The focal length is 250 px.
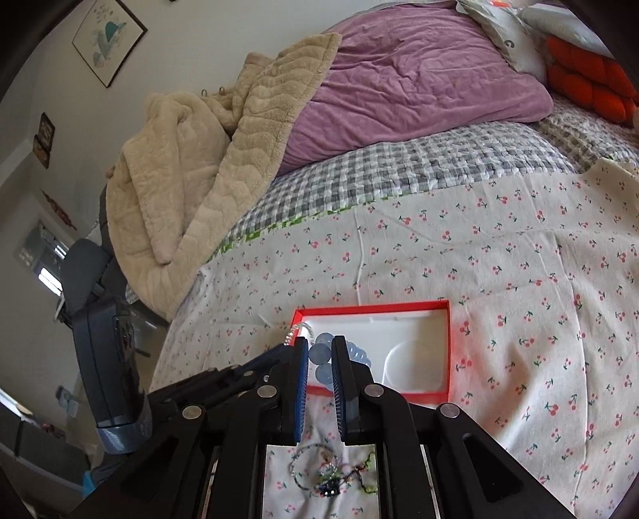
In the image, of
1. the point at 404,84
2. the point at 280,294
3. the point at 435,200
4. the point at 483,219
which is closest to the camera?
the point at 483,219

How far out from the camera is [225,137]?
0.773m

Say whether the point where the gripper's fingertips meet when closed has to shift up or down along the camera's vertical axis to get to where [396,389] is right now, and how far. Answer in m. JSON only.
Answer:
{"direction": "down", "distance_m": 0.065}

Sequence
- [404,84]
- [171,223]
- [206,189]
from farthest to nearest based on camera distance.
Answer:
[206,189], [171,223], [404,84]

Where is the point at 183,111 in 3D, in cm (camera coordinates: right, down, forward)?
(-49.4, -61.4, 63.0)

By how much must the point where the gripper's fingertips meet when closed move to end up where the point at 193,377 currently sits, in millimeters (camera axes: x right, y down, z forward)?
(-111, 47, 51)

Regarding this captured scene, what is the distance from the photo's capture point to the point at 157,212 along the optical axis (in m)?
0.622

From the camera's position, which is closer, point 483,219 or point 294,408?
point 294,408

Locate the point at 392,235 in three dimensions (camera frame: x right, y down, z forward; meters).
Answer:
(0.108, -0.068, 0.356)

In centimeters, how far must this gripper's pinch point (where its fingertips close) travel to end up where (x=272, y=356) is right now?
6.5

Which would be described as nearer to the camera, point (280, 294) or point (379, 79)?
point (280, 294)

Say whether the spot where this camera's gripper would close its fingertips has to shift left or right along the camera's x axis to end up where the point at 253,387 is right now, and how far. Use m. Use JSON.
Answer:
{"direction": "left", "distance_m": 0.045}

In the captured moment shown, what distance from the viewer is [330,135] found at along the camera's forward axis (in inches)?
20.36

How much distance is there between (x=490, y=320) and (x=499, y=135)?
388 mm

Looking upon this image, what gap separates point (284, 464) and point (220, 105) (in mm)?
1085

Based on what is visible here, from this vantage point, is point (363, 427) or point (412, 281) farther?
point (412, 281)

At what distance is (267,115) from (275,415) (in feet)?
2.235

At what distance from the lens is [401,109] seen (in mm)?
445

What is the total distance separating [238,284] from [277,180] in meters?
0.326

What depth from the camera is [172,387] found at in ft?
0.545

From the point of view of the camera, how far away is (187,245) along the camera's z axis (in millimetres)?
597

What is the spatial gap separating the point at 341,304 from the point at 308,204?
219 millimetres

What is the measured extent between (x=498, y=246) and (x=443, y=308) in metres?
0.124

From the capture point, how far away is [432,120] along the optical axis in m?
0.424

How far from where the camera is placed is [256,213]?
53.9 cm

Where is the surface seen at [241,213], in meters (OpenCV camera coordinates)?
(-0.194, -0.165, 0.569)

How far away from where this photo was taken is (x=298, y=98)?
1.609 ft
